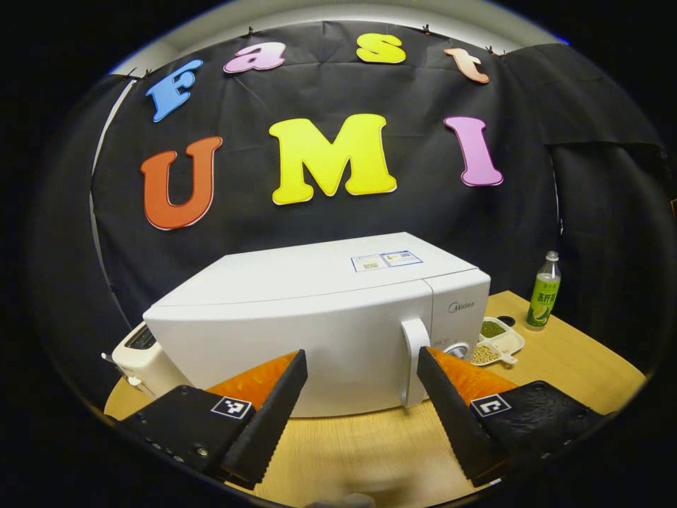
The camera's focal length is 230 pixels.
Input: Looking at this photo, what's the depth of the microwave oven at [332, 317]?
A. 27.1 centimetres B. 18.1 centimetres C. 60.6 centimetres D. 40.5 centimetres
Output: B. 18.1 centimetres
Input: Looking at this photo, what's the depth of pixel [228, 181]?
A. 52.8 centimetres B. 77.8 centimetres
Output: A. 52.8 centimetres
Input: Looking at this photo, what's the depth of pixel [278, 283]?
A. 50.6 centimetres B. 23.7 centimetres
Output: B. 23.7 centimetres
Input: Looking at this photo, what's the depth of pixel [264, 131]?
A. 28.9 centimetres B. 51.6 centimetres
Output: B. 51.6 centimetres
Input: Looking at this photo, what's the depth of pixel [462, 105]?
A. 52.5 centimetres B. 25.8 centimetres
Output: A. 52.5 centimetres
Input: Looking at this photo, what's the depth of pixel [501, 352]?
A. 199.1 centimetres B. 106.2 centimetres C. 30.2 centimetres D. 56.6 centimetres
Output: C. 30.2 centimetres
